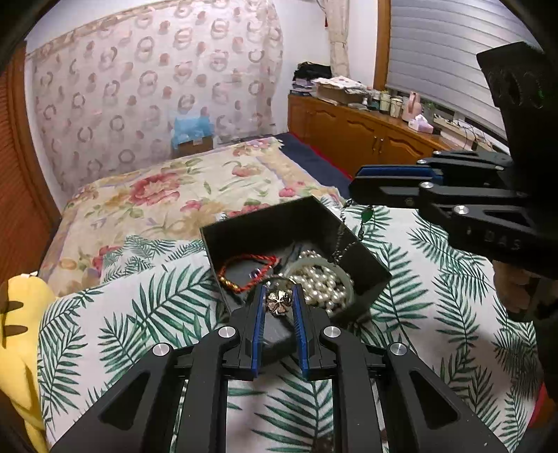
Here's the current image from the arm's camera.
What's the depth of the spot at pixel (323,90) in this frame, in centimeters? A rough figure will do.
151 centimeters
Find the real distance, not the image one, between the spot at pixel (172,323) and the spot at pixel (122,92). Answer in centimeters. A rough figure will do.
192 centimeters
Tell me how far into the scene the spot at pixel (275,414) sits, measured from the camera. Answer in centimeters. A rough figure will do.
12 centimeters
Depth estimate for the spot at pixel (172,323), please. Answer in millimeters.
177 millimeters
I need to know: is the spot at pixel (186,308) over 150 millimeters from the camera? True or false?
true
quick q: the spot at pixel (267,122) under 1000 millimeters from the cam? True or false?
false
